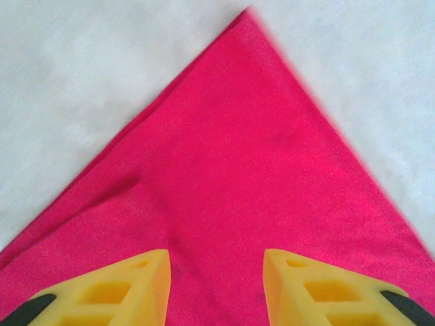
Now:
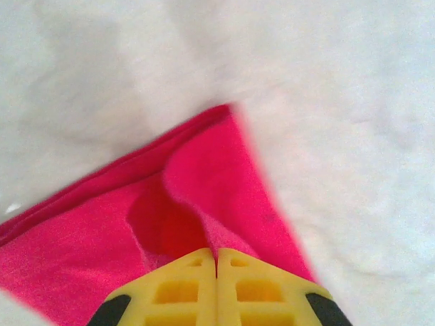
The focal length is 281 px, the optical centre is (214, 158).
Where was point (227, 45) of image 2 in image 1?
[87, 106]
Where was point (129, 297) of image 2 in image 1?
on the gripper
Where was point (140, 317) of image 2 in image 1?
on the gripper
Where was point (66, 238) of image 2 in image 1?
[13, 292]
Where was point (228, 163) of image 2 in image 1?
[132, 193]
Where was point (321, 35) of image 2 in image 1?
[170, 67]
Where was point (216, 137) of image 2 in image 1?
[110, 176]
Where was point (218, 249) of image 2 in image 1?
on the gripper
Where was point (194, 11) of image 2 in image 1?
[49, 93]
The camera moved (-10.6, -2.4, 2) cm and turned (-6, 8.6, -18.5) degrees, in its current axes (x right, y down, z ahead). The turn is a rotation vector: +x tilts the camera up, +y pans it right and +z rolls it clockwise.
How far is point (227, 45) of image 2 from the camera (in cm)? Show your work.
Same point in image 1: (87, 106)
Lens distortion: small
Corrected for the turn = (87, 106) rotated by (6, -8.6, 18.5) degrees = (59, 20)
Shift in x = 59 − 227 = -168 px
Pixels from centre = 59 − 214 = -155 px
Depth = (focal length × move right − pixels from centre × move ahead) ÷ shift = (281 × (-10.6) − (-155) × 2) ÷ (-168) = (-2978.6 − (-310)) ÷ (-168) = -2668.6 ÷ (-168) = 15.9 cm
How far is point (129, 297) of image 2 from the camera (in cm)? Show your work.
Same point in image 1: it moves with the camera, so can't triangulate
Estimated depth ≈ 6.2 cm
